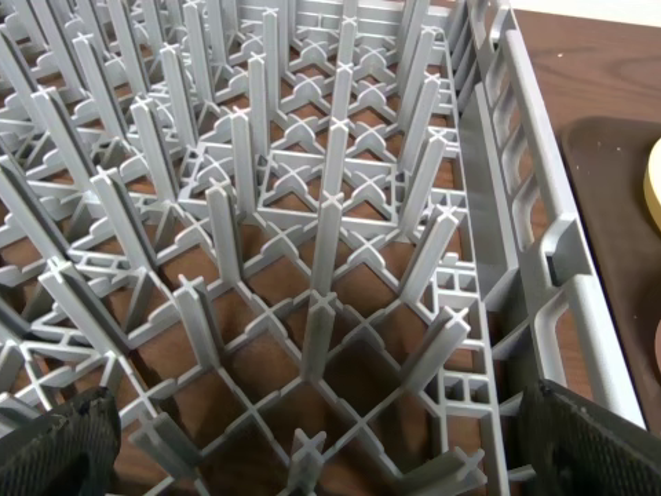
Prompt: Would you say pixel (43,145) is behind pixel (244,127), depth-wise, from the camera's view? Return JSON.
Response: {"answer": true}

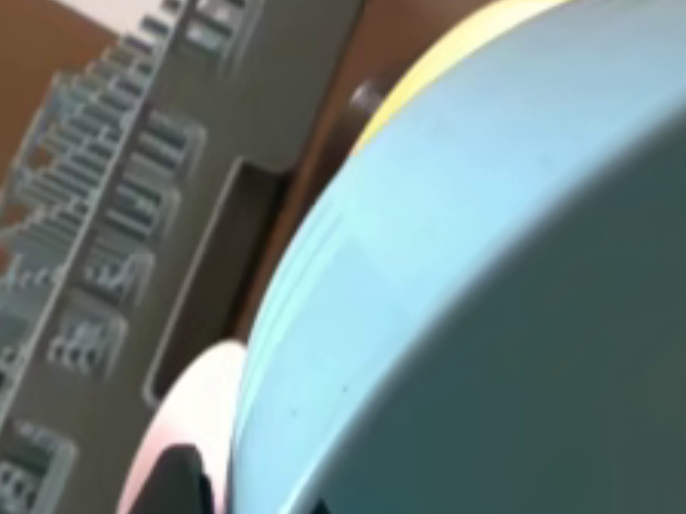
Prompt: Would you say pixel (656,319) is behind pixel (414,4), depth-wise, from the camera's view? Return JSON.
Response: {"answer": false}

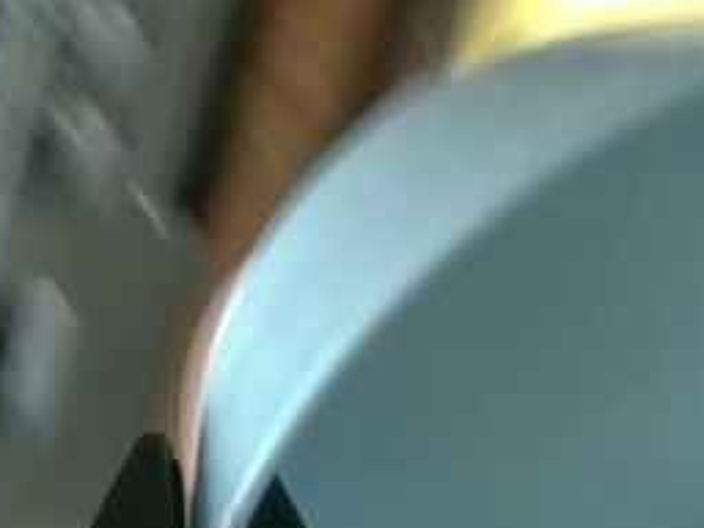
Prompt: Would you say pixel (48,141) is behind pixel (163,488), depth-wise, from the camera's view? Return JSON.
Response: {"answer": true}

